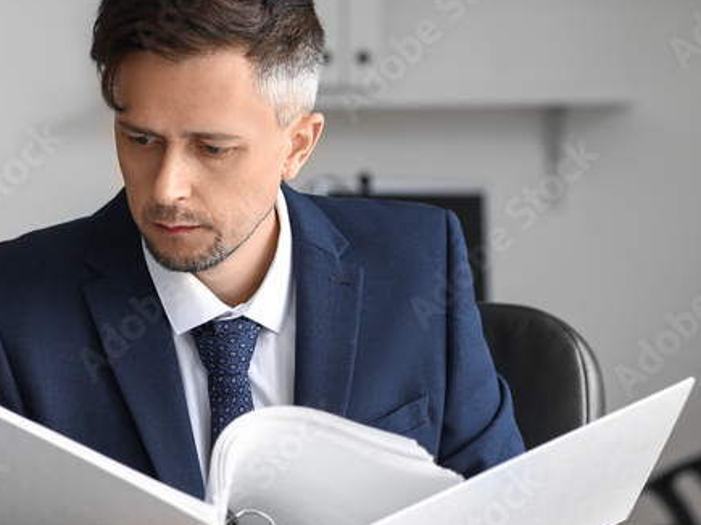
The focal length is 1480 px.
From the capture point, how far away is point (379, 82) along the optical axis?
341cm

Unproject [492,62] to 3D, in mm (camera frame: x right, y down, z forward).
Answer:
(334, -473, 3506)

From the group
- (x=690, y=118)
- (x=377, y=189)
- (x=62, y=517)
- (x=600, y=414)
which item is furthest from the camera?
(x=690, y=118)

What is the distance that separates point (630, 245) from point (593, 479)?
2454mm

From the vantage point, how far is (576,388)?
5.51 ft

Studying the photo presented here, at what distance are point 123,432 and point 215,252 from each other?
7.7 inches

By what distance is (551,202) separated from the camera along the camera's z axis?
3.51 metres

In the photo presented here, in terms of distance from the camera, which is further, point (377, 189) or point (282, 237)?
point (377, 189)

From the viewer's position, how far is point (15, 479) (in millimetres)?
980

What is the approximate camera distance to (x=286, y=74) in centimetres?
145

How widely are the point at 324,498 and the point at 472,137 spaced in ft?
7.91

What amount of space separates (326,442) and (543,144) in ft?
8.14

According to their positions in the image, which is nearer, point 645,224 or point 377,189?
point 377,189

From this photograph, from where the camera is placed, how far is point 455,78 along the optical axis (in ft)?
11.5

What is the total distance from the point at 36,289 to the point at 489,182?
2.17m

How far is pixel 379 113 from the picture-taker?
137 inches

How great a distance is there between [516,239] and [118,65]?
2219 mm

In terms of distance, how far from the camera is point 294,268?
1.55 metres

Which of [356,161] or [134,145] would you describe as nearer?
[134,145]

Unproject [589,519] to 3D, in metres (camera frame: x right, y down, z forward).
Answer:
(0.19, 0.21, 1.19)

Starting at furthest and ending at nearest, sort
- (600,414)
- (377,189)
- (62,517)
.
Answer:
(377,189), (600,414), (62,517)

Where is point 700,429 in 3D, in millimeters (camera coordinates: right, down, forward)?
(825, 394, 3504)

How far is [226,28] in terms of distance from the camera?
4.52 feet
